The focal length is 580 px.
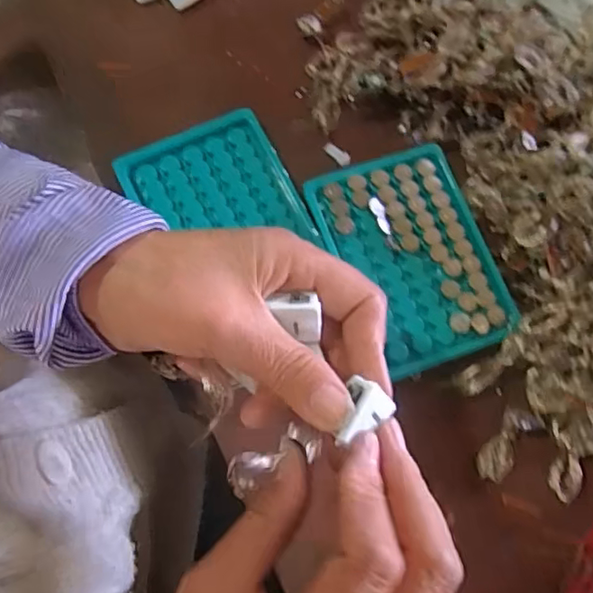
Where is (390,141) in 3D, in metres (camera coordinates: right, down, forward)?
(0.063, -0.104, 0.389)

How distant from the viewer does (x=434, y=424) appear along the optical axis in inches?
13.61

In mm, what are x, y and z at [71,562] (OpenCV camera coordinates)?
(-103, 121, 264)

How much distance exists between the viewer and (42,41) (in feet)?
1.276

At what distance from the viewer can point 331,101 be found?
39.2cm

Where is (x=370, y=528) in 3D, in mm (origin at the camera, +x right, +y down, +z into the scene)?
(25, 78, 194)

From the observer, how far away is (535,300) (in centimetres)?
34.5

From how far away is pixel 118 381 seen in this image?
0.399 m

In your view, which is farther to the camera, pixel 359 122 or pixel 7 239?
pixel 359 122

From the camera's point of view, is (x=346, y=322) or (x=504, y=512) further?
(x=504, y=512)

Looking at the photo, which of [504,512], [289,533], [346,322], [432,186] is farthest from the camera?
[432,186]

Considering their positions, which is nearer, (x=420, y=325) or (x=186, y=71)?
(x=420, y=325)

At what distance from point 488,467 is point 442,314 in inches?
3.66

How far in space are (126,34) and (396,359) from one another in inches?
11.37

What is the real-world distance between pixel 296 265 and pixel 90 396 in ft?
0.635

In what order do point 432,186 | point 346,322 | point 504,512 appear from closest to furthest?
point 346,322, point 504,512, point 432,186

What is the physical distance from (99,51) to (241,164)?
0.429 ft

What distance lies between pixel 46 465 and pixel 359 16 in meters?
0.361

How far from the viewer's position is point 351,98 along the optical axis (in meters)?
0.386

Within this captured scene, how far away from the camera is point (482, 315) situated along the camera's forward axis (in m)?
0.348

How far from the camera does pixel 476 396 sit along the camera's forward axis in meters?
0.344

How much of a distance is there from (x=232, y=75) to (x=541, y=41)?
0.681ft

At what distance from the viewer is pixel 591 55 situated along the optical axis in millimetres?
414
